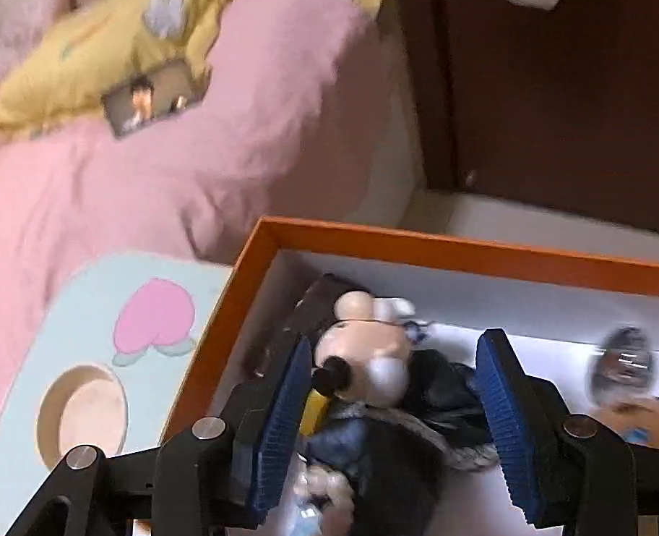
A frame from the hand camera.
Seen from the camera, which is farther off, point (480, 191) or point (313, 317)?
Point (480, 191).
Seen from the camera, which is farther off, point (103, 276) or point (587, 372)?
Point (103, 276).
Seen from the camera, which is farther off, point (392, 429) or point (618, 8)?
Point (618, 8).
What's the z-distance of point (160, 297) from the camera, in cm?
26.4 cm.
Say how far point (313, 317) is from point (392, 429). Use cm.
5.7 cm.
